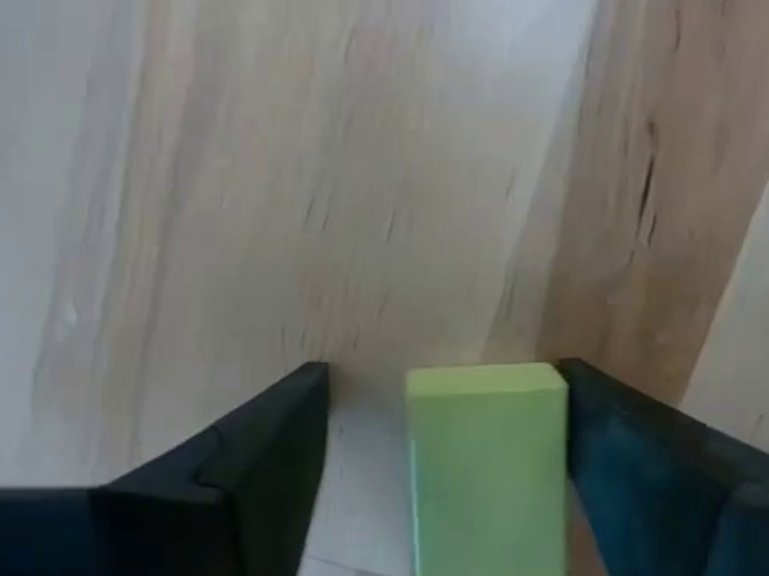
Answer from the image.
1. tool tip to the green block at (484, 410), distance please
Roughly 0.026 metres
